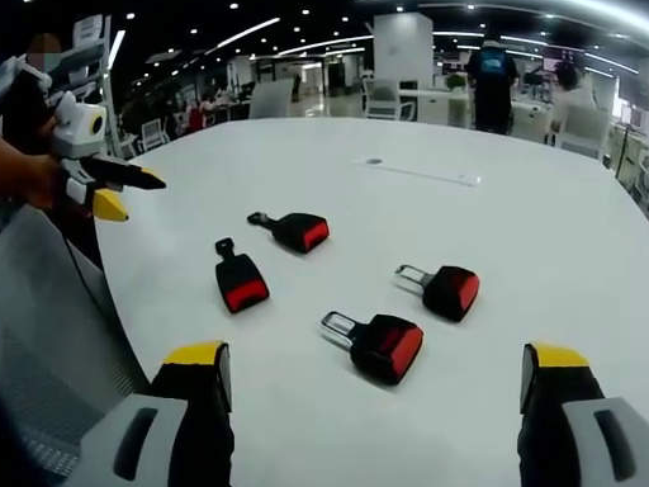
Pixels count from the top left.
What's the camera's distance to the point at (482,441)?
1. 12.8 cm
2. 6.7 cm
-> 1. 12.8 cm
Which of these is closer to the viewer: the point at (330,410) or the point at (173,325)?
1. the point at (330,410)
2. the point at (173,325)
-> 1. the point at (330,410)
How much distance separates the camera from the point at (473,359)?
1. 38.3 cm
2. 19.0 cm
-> 2. 19.0 cm
